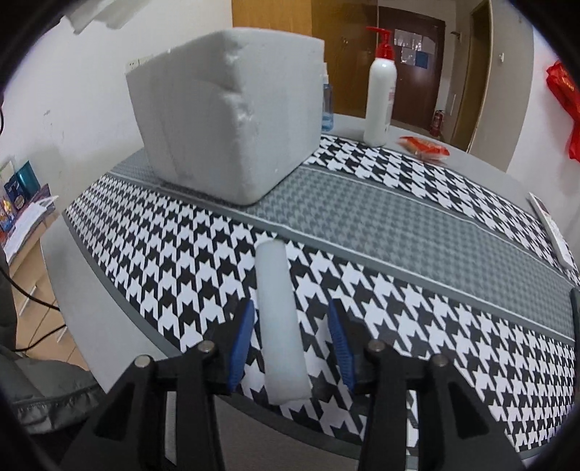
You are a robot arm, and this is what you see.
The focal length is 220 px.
Width-wise, the white foam tube at 282,350 comes in at 0.9 inches.
The white foam tube at 282,350 appears at a camera distance of 4.6 inches.
Going straight from the white foam tube at 282,350 to the white foam box at 228,107 covers 6.5 inches.
The camera sees the white foam box at 228,107 at a depth of 5.2 inches.
